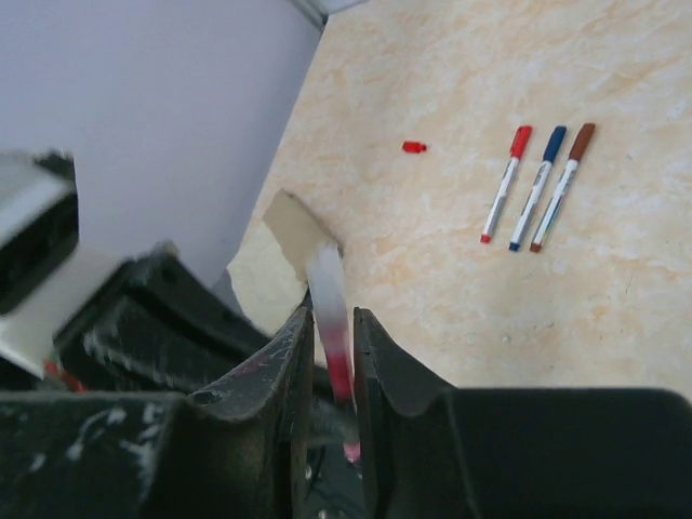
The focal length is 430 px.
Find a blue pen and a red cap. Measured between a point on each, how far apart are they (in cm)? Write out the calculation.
Blue pen: pixel (558, 134), depth ≈ 43.7 cm
Red cap: pixel (522, 134), depth ≈ 46.3 cm
Gap across the image ≈ 2.8 cm
Depth gap = 46.3 - 43.7 = 2.6 cm
Total distance = √(gap across the image² + depth gap²) = √(2.8² + 2.6²) = 3.8 cm
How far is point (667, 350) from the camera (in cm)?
32.8
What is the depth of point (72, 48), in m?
0.606
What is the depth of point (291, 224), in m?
0.639
